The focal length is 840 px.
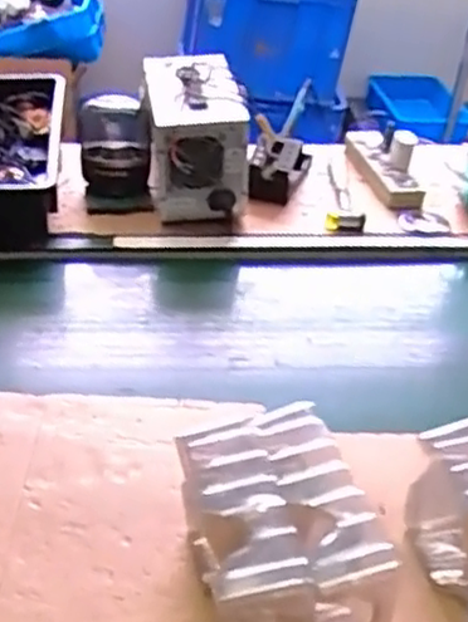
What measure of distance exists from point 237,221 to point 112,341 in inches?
9.55

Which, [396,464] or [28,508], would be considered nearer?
[28,508]

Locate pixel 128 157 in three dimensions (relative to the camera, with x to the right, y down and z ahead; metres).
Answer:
(-0.143, -0.208, 1.151)

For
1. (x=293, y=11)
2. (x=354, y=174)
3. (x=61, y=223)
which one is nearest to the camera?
(x=61, y=223)

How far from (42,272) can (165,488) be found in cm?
38.5

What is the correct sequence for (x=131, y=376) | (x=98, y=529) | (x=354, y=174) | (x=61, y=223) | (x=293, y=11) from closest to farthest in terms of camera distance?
(x=98, y=529) < (x=131, y=376) < (x=61, y=223) < (x=354, y=174) < (x=293, y=11)

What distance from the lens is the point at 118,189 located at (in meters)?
1.13

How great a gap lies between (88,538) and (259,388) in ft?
0.97

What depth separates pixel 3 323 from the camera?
990mm

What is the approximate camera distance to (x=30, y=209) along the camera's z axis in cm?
106.0

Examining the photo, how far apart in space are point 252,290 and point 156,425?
0.32 m

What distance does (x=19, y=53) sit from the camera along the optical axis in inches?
80.77

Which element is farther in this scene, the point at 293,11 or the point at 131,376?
the point at 293,11

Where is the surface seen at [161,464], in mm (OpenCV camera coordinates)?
(-70, 149, 808)

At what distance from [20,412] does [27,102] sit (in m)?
0.55

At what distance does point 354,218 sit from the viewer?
1133 millimetres

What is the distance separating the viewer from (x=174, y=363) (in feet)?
3.20

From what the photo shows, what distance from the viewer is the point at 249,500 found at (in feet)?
2.04

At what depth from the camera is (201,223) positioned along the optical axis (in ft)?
3.66

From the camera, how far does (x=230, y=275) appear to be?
1.10 meters

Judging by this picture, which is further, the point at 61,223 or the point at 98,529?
the point at 61,223

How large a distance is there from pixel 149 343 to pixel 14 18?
1.34 m

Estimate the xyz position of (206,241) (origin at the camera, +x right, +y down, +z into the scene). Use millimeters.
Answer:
(-36, -90, 1114)
